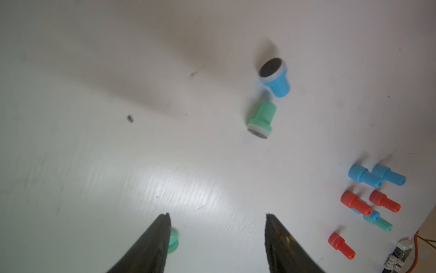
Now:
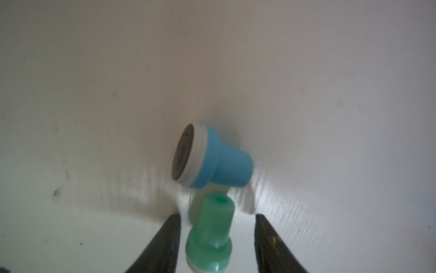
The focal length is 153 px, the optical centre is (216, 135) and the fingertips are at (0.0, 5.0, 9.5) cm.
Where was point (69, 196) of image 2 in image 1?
[197, 79]
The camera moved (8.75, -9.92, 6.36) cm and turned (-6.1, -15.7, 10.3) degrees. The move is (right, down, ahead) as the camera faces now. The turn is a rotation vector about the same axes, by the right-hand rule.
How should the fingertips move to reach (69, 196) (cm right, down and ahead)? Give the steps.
Same point in image 1: (197, 79)
Lens distortion: small
Corrected for the turn = (197, 79) rotated by (6.1, 15.7, -10.3) degrees = (227, 61)
Parallax in x = 227 - 69 = 158 px
Pixels from centre = 227 - 216 = 11 px
Depth = (focal length * move right - pixels from centre * move ahead) / parallax = (153 * 8.75 - 11 * 6.36) / 158 = (1338.75 - 69.96) / 158 = 1268.79 / 158 = 8.0 cm
Right of the camera ~ -7.8 cm
Down from the camera ~ 3.0 cm
From the fingertips = (right, down, depth) - fingertips = (-7.8, 3.0, 8.0) - (0.0, 5.0, 9.5) = (-7.8, -2.0, -1.5) cm
Between the fingers? no
